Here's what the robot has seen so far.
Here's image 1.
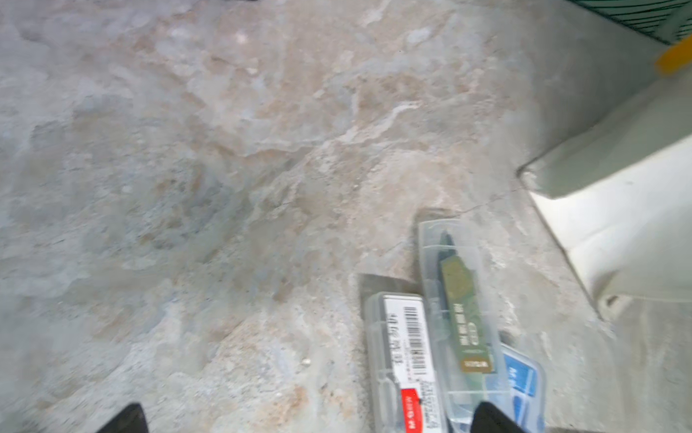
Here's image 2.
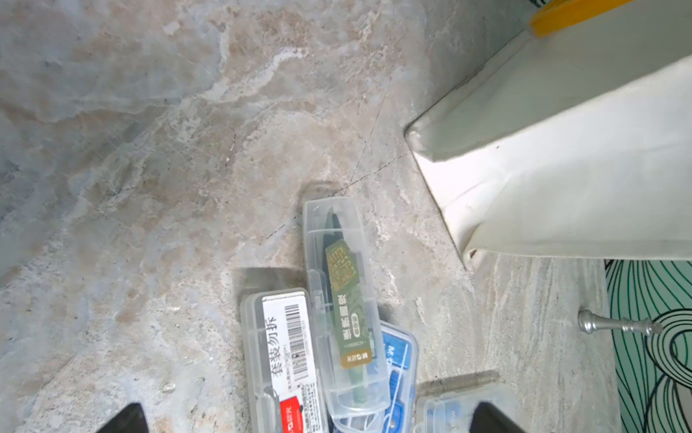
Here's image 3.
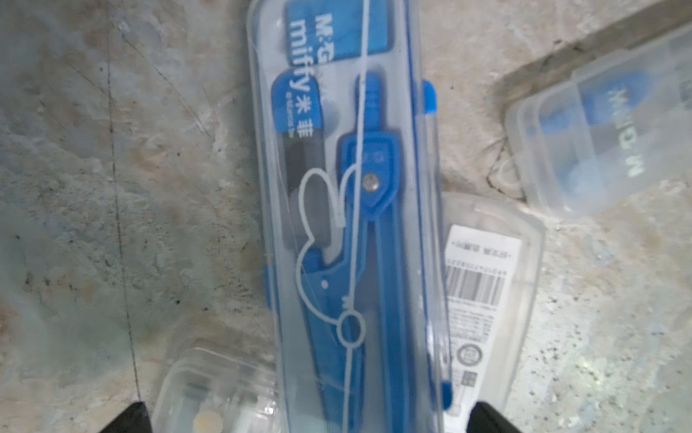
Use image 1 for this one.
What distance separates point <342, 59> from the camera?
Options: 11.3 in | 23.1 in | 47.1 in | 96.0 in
11.3 in
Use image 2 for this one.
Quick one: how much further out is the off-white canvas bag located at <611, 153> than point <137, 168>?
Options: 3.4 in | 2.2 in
3.4 in
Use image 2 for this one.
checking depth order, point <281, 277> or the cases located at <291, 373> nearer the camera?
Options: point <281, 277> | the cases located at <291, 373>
the cases located at <291, 373>
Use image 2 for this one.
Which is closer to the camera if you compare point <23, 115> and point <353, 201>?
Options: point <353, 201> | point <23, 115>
point <23, 115>
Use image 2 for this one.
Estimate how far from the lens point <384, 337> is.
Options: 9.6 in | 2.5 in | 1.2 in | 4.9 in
9.6 in
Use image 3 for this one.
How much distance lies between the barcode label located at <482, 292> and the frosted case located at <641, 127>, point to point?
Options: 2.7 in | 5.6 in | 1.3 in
2.7 in
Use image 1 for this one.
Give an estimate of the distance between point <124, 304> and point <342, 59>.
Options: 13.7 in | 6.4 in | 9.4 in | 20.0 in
9.4 in
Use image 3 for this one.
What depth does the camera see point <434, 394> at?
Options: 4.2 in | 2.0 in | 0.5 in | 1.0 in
4.2 in
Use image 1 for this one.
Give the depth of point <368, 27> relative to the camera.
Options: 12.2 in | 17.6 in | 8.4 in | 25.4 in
12.2 in
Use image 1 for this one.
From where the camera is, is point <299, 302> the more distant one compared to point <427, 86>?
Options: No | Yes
No
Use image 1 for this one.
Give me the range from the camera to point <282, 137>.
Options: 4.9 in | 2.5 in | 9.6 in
9.6 in
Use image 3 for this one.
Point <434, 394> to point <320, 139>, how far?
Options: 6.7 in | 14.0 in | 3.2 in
3.2 in
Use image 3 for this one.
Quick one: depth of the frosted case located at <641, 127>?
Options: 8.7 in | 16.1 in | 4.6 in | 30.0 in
4.6 in
